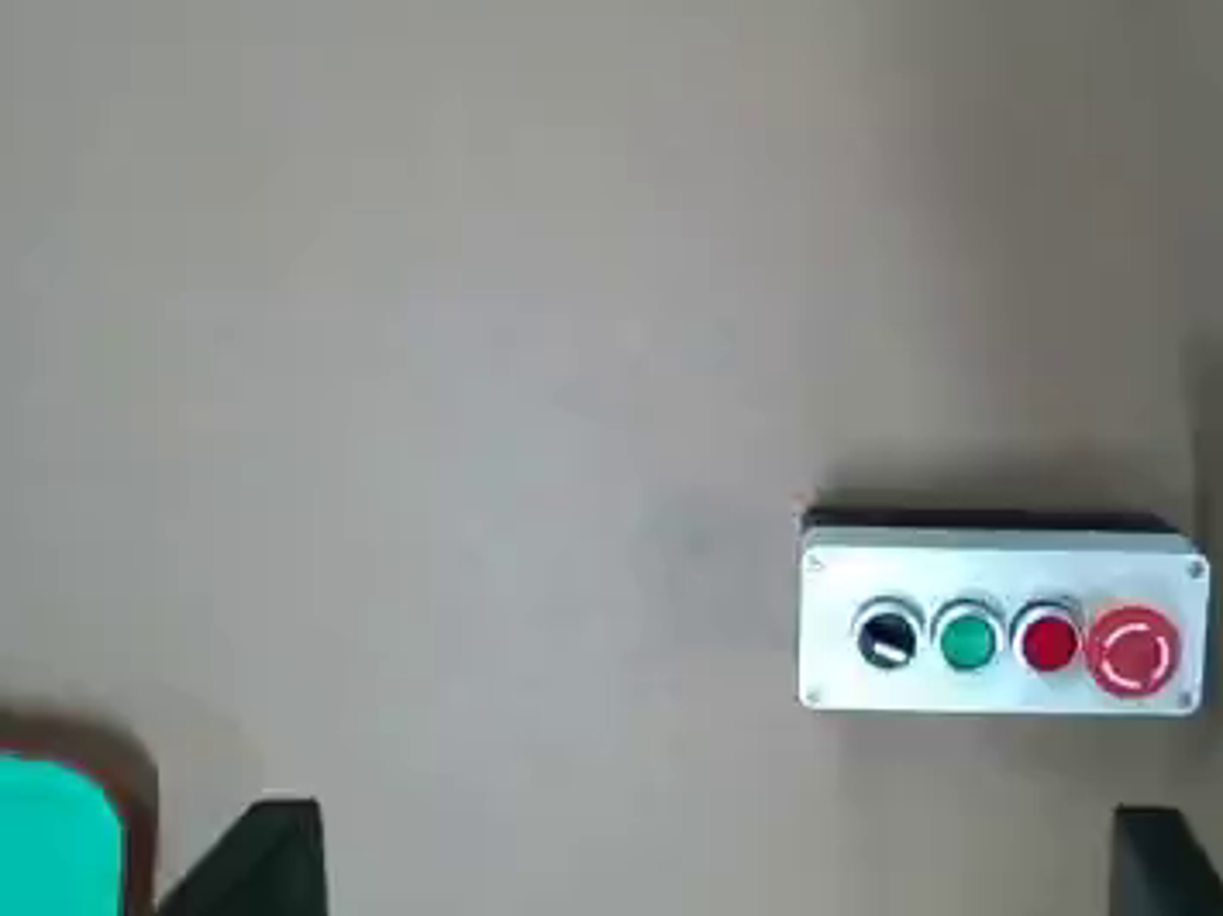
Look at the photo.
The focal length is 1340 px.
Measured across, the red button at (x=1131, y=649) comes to 37 millimeters.
